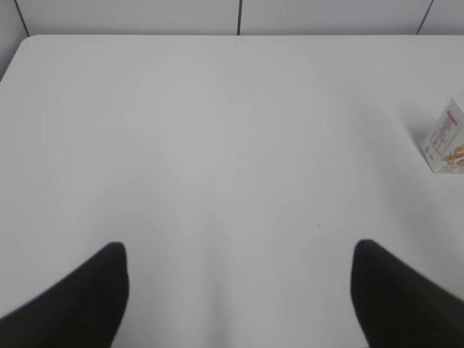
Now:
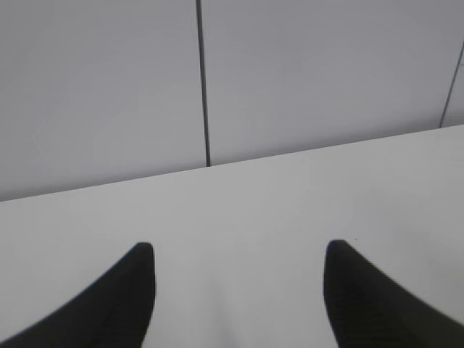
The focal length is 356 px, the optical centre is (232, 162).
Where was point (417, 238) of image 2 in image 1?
[365, 102]
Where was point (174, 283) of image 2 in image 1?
[227, 97]
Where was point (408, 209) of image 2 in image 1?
[371, 87]
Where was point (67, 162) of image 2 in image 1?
[168, 20]
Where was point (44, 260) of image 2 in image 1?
[159, 74]
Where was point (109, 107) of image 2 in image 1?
out of view
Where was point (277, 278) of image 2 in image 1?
[280, 104]
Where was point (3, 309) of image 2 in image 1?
[143, 91]
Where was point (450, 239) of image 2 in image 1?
[384, 105]
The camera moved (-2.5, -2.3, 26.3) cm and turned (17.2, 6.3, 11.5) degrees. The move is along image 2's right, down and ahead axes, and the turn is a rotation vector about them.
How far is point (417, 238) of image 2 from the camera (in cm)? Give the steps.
Match in image 1: (365, 102)
Lens distortion: small
Corrected for the turn = (365, 102) rotated by (-17.2, -6.3, -11.5) degrees = (317, 189)
Shift in x = 317 - 417 = -100 px
Pixels from centre = 317 - 232 = 85 px
Depth = (focal length * move right - pixels from centre * move ahead) / shift = (356 * (-2.5) - 85 * 26.3) / (-100) = (-890 - 2235.5) / (-100) = -3125.5 / (-100) = 31.3 cm
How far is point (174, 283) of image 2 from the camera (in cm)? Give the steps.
Match in image 1: (227, 97)
Lens distortion: small
Corrected for the turn = (227, 97) rotated by (-17.2, -6.3, -11.5) degrees = (186, 210)
Shift in y = 210 - 283 = -73 px
Pixels from centre = 210 - 162 = 48 px
Depth = (focal length * move down - pixels from centre * move ahead) / shift = (356 * (-2.3) - 48 * 26.3) / (-73) = (-818.8 - 1262.4) / (-73) = -2081.2 / (-73) = 28.5 cm
